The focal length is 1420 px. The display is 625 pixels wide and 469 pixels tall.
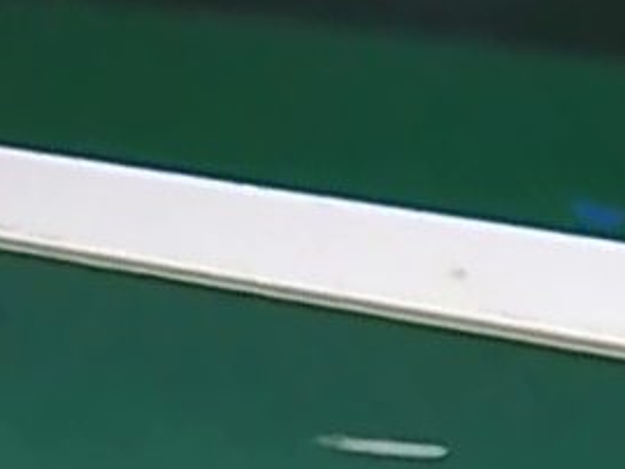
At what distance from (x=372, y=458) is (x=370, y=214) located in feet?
0.285

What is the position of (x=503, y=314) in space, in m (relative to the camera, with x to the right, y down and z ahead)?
(0.051, 0.021, 0.377)

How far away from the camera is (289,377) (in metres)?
0.376

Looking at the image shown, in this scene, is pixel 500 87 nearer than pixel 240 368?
No

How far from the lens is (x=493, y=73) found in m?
0.460

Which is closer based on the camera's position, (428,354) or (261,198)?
(428,354)

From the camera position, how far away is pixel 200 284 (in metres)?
0.402

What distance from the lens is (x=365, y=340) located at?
0.379 meters

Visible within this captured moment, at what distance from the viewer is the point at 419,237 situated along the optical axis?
1.322ft

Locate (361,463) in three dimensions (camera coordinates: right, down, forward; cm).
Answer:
(1.2, 5.6, 35.1)

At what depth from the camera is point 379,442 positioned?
0.352 metres

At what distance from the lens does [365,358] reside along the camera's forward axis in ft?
1.226

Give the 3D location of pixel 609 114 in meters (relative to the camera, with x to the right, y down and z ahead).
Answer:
(0.094, -0.038, 0.445)

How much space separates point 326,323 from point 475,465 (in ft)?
0.207

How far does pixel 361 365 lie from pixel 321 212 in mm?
62

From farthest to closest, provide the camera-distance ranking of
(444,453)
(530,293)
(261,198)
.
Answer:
(261,198) → (530,293) → (444,453)

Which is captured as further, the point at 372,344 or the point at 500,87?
the point at 500,87

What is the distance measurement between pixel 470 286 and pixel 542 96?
0.296 feet

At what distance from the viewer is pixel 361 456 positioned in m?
0.352

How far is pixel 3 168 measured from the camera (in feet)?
1.497

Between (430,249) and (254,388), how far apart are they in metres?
0.063

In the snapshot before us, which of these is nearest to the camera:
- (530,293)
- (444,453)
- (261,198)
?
(444,453)

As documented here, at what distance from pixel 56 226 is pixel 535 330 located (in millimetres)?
162
